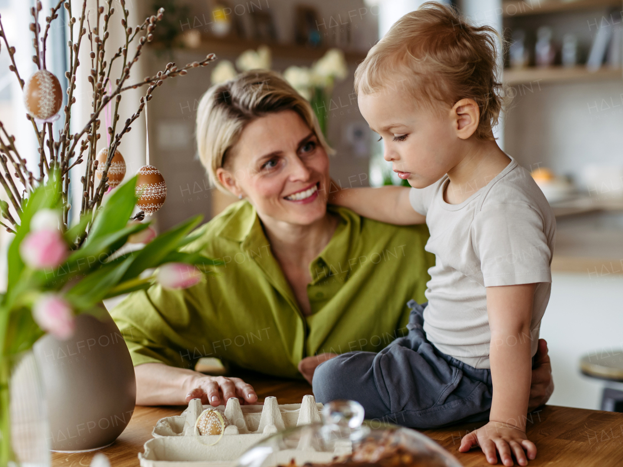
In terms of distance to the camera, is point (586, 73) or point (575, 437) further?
point (586, 73)

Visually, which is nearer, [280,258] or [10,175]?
[10,175]

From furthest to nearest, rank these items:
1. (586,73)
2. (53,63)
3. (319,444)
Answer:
1. (586,73)
2. (53,63)
3. (319,444)

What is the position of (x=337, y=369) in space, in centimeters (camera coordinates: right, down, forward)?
(4, 22, 111)

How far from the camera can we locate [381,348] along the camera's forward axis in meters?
1.46

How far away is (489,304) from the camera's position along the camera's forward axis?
1005mm

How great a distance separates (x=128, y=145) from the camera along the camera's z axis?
257cm

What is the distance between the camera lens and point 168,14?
3134 mm

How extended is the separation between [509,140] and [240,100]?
3808 millimetres

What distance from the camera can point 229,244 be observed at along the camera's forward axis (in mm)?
1488

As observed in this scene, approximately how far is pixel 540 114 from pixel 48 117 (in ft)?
15.0

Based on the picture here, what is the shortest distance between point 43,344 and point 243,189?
696mm

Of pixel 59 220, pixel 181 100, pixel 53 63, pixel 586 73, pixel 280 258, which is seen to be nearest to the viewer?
pixel 59 220

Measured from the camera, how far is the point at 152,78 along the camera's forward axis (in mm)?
1039

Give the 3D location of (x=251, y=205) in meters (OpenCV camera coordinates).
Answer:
(-0.14, -0.07, 1.62)

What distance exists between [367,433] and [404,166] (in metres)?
0.54

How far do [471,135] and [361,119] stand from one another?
3356 millimetres

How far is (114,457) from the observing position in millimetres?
964

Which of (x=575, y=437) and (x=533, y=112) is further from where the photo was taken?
(x=533, y=112)

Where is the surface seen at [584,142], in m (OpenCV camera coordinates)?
(1.90, -0.64, 4.78)

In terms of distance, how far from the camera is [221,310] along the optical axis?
57.3 inches

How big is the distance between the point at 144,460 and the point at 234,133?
0.83 m

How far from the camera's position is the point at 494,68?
1.21 metres
